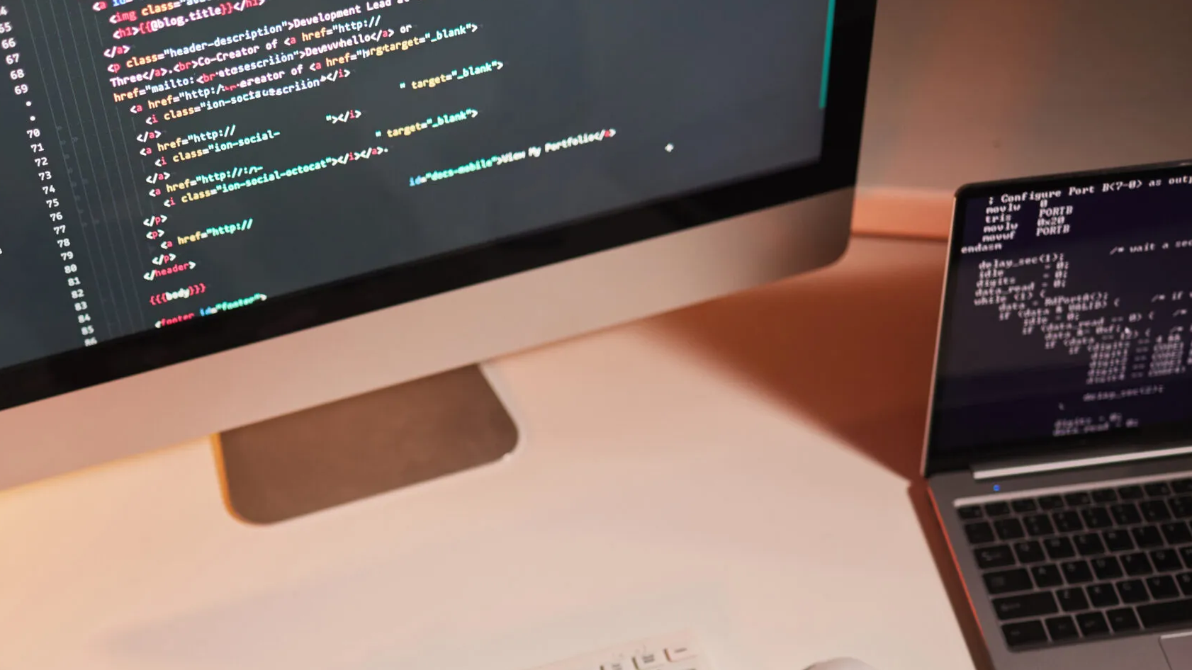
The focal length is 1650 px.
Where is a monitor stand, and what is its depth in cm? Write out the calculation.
Pixel: (362, 446)
Opposite edges: (224, 482), (503, 410)
Apparent span = √((503 - 224)² + (482 - 410)²) = 288 px
True span ≈ 18.8 cm
Depth = focal length × true span / apparent span = 1650 × 18.8 / 288 = 107.7 cm
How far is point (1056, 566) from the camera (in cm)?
96.3
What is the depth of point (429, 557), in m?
1.03
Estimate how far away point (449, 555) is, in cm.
102.9
